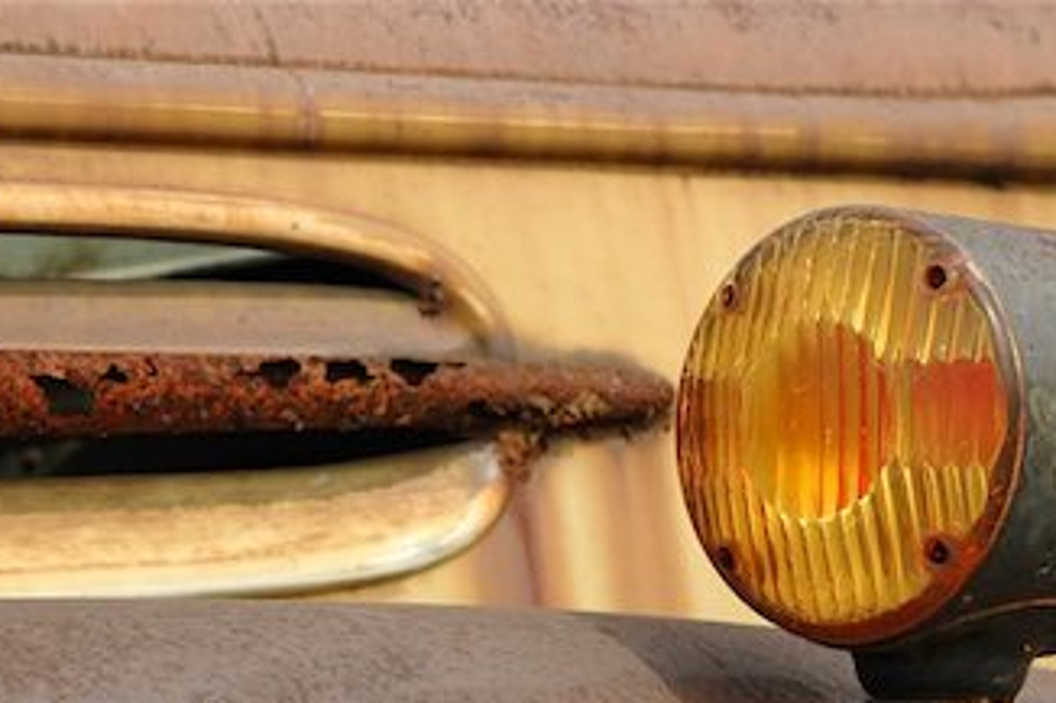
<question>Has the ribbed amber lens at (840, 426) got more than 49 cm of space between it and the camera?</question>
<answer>Yes.</answer>
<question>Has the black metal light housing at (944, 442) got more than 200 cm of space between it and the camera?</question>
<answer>No.</answer>
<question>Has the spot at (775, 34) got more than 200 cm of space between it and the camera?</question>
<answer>No.</answer>
